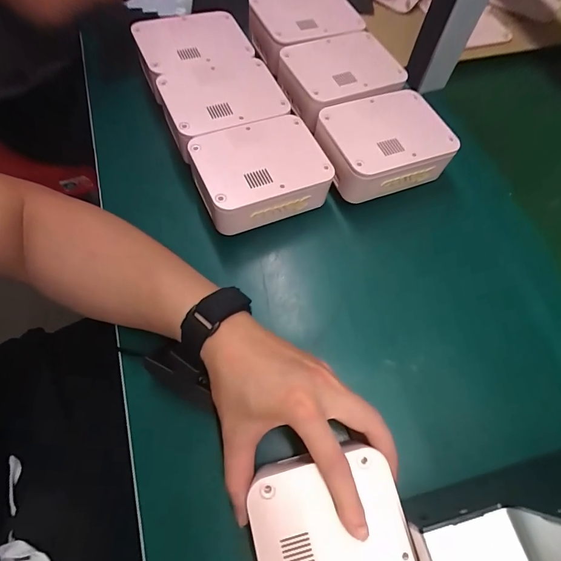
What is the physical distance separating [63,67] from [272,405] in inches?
23.25

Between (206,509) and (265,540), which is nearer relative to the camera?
(265,540)

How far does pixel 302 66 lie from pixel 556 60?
0.377 metres

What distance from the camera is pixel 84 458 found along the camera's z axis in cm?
40.2

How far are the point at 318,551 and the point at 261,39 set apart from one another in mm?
574

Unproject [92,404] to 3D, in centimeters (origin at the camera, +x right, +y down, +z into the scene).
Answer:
(-21.4, 14.2, 41.1)

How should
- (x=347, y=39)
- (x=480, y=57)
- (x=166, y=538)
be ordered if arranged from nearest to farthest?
(x=166, y=538)
(x=347, y=39)
(x=480, y=57)

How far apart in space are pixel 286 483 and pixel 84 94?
60.8cm

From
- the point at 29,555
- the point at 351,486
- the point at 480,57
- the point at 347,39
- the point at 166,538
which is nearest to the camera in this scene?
the point at 351,486

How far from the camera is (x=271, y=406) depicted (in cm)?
24.2

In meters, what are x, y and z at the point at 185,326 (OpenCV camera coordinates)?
(-0.073, 0.035, 0.277)

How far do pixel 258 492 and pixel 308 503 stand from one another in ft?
0.109

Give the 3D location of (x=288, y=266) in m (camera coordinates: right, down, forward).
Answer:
(0.010, -0.017, 0.458)

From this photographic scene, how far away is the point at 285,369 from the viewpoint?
0.828ft

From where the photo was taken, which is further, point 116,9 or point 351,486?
point 116,9

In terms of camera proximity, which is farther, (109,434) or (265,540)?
(109,434)

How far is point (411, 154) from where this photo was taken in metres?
0.353

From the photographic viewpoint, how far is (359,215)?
40.4cm

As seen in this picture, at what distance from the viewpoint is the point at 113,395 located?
0.419m

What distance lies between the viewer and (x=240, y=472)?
252mm

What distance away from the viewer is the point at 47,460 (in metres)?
0.386

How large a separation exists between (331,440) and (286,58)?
0.403m

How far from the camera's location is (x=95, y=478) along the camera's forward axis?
401 millimetres
